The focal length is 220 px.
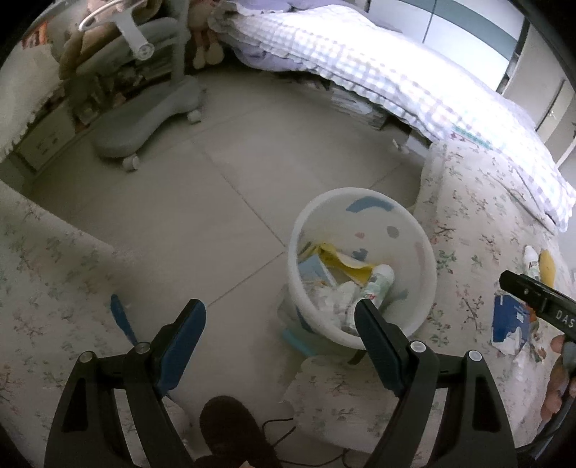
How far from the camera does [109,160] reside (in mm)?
662

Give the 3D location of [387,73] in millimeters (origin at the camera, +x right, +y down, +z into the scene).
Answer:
(295, -472, 429)

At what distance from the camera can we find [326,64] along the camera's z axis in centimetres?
54.9

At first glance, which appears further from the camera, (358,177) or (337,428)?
(358,177)

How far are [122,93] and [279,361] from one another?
1528 mm

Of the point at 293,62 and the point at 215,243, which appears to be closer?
the point at 215,243

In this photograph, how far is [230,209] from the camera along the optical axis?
0.588 meters

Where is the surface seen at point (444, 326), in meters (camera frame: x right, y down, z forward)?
(0.177, 0.092, 0.179)

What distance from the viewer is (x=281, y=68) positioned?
739mm

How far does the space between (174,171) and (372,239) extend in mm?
627

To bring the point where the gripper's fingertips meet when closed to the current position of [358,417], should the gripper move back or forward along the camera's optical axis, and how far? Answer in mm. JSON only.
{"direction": "forward", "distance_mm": 48}

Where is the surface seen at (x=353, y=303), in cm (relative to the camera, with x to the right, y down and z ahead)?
(9.3, 7.9, 26.9)

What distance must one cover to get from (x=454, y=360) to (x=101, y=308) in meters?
0.530

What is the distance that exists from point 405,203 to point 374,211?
1.571 feet

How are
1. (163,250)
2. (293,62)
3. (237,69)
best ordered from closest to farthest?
1. (163,250)
2. (293,62)
3. (237,69)

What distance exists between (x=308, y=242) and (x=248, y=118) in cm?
70.6

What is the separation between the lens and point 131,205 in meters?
0.577

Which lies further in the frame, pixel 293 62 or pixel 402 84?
pixel 293 62

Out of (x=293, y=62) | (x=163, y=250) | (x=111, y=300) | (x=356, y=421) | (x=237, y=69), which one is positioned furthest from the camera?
(x=237, y=69)

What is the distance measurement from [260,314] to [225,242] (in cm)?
19.7

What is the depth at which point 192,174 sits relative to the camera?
25.07 inches

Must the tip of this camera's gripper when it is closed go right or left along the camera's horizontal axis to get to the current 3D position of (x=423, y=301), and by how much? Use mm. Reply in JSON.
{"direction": "right", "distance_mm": 162}

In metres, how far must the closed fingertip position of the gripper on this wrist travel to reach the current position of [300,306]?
0.070

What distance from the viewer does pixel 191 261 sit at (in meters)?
0.517

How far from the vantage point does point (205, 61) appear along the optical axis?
926mm

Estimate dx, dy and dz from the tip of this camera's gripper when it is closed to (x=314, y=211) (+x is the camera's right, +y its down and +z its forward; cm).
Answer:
(3.7, -6.8, 10.9)

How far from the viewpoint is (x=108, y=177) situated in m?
0.624
